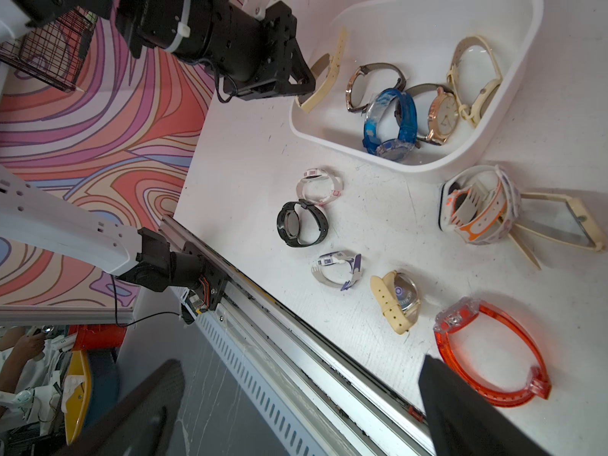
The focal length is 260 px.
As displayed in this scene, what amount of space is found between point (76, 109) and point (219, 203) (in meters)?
0.375

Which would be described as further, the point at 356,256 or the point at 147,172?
the point at 147,172

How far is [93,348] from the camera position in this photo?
70.5 cm

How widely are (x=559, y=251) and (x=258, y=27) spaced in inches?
13.07

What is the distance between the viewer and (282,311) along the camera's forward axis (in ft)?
1.247

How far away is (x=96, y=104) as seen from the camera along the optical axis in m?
0.593

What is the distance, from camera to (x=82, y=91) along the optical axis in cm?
57.2

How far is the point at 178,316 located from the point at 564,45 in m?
0.689

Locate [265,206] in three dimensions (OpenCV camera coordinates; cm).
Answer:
(-6.8, -3.6, 45.4)

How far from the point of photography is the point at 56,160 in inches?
22.80

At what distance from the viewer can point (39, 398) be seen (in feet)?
3.056

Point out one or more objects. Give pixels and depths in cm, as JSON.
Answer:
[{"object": "orange watch", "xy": [492, 355], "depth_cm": 21.2}]

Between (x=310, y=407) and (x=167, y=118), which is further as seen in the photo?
(x=167, y=118)

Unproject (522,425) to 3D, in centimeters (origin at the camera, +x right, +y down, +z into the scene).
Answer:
(16.7, 14.1, 19.2)

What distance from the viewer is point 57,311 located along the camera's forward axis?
625 mm

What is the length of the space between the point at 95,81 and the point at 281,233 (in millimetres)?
582

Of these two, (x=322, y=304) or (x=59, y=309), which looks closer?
(x=322, y=304)

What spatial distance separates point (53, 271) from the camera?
0.614 metres
